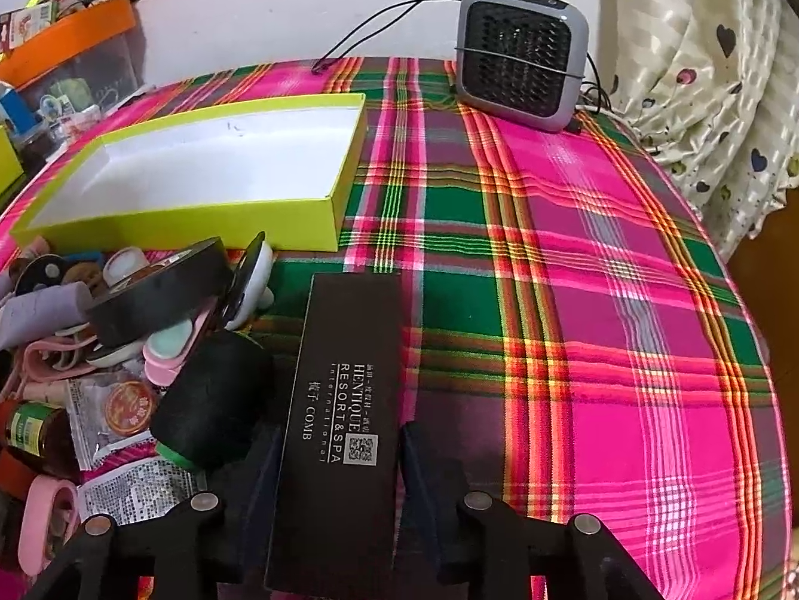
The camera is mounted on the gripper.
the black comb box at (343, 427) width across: 3.6 centimeters
